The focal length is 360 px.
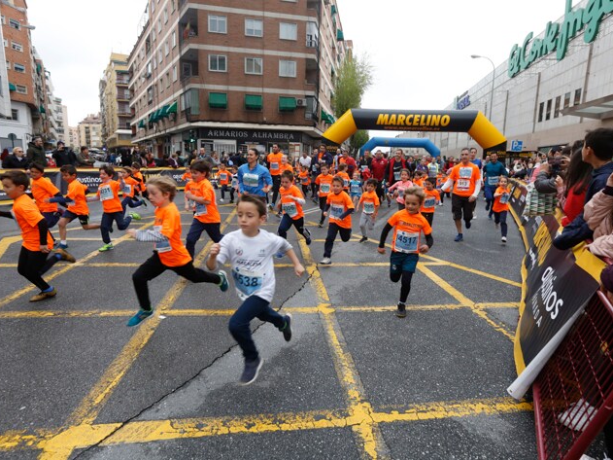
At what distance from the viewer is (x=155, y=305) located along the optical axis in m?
4.69

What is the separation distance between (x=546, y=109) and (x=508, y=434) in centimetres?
3621

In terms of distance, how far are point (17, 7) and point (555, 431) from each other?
204 ft

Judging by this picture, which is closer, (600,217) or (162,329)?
(600,217)

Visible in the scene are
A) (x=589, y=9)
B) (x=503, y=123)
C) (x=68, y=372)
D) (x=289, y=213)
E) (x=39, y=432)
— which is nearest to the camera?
(x=39, y=432)

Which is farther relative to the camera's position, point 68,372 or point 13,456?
point 68,372

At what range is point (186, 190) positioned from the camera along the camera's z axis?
6366mm

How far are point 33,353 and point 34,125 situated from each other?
210 ft

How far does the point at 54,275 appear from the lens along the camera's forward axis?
5799 mm

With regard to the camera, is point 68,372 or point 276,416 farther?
point 68,372

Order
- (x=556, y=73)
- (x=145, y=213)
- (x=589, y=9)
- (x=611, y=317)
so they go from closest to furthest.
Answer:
(x=611, y=317) → (x=145, y=213) → (x=589, y=9) → (x=556, y=73)

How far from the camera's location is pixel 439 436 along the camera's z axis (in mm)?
2461

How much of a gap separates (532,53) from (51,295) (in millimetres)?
40481

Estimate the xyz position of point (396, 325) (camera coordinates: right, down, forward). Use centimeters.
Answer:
(106, 111, 416)

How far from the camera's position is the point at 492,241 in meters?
8.61

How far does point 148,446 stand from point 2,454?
0.88 metres

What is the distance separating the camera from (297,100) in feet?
109

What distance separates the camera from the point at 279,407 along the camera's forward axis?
2754 millimetres

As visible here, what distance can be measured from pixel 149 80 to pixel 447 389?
176 feet

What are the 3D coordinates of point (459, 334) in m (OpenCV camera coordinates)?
(1.71, 1.15, 3.93)

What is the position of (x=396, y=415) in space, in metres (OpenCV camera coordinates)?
(0.68, 1.39, 2.67)

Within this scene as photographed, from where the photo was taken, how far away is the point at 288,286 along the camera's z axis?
17.9ft

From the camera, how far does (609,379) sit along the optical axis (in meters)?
1.88
